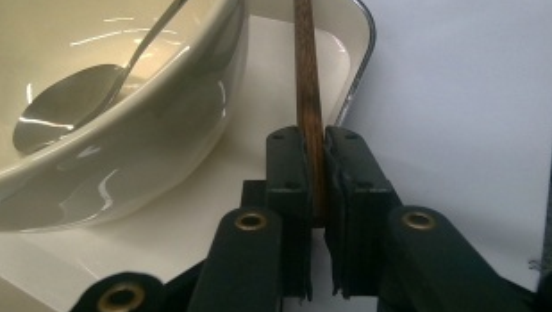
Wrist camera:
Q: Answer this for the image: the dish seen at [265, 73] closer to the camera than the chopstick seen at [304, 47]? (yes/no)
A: no
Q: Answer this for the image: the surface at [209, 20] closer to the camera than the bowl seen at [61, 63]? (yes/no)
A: yes
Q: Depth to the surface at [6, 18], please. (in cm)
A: 14.1
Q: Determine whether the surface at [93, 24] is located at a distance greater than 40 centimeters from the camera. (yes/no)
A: no
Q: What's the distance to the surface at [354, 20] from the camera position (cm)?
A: 14.4
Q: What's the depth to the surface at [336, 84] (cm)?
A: 14.8
